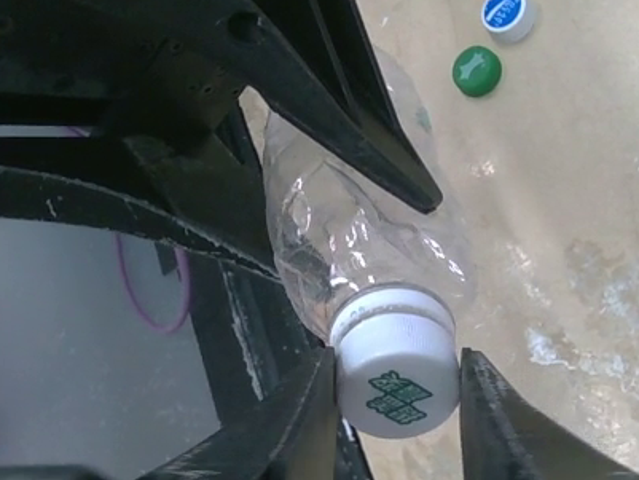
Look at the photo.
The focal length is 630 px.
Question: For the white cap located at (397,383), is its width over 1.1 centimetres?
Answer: yes

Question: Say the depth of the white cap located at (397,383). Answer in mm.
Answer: I'd say 139 millimetres.

